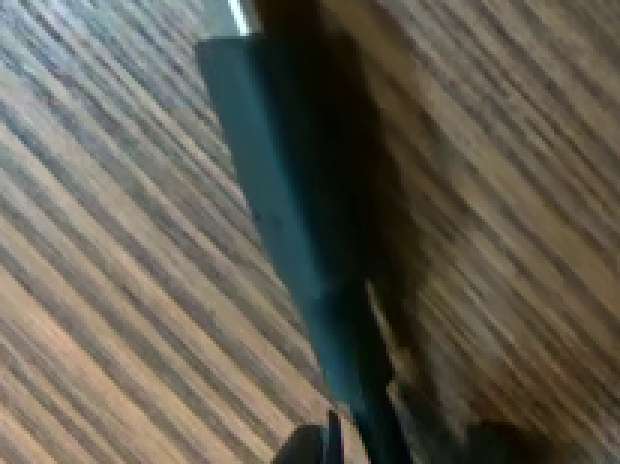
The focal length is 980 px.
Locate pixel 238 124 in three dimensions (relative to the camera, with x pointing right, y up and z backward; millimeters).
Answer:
(-6, 9, -85)

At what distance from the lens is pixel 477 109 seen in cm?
7.9

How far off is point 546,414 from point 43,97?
0.057 m

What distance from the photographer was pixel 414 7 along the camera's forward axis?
0.252 ft

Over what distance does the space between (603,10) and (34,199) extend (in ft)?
0.208

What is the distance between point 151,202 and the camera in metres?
0.099

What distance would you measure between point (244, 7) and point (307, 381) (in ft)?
0.129

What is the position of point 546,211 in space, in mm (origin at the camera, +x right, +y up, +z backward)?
(20, 2, -80)

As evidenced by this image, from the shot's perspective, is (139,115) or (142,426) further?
(142,426)

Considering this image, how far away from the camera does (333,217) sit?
8.5cm

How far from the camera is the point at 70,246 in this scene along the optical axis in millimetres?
107

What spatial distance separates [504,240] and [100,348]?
5.0 centimetres

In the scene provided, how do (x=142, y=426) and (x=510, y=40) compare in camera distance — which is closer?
(x=510, y=40)

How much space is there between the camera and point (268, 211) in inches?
3.44

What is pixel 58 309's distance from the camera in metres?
0.112

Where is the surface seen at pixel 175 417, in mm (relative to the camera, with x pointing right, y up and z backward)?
(-14, -20, -112)

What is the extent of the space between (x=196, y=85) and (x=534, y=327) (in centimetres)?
3.8

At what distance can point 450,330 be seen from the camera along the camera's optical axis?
9.0cm

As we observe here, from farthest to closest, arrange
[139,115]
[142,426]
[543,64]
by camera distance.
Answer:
[142,426] > [139,115] > [543,64]

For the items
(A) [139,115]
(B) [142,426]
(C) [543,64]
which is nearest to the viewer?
(C) [543,64]

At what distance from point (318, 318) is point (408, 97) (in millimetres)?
22

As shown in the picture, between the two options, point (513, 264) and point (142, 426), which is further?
point (142, 426)

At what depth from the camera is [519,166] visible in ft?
0.260
